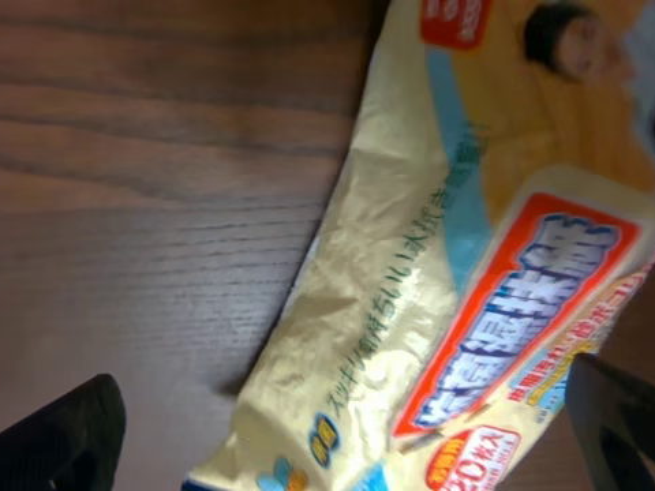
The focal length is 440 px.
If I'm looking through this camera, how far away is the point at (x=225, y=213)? about 16.0 cm
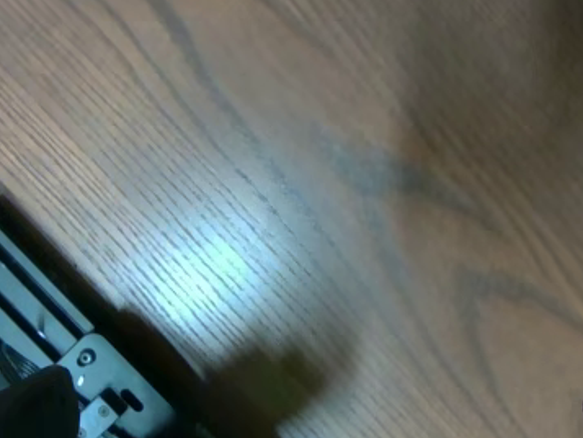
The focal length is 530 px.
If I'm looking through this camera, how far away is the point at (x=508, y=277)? about 30.4 cm
